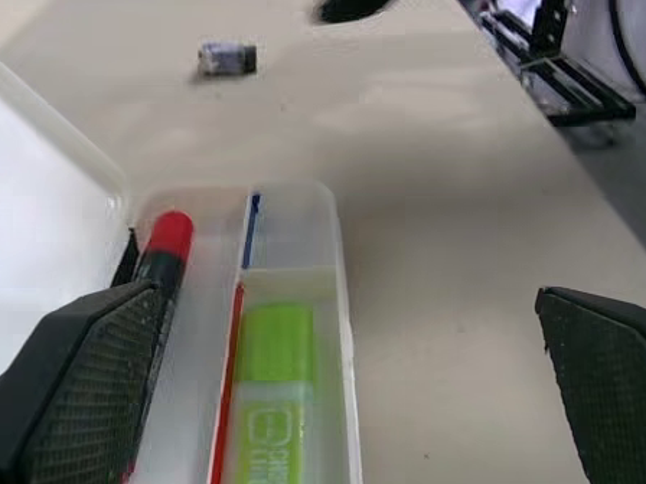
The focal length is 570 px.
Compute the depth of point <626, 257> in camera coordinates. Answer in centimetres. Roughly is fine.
About 24cm.
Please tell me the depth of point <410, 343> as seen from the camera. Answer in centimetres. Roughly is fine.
About 20cm.
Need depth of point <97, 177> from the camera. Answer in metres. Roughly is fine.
About 0.23m.
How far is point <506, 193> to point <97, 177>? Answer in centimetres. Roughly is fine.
About 19cm.
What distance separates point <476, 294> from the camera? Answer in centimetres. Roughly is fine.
About 22cm.
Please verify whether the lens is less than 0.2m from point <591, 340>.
Yes.
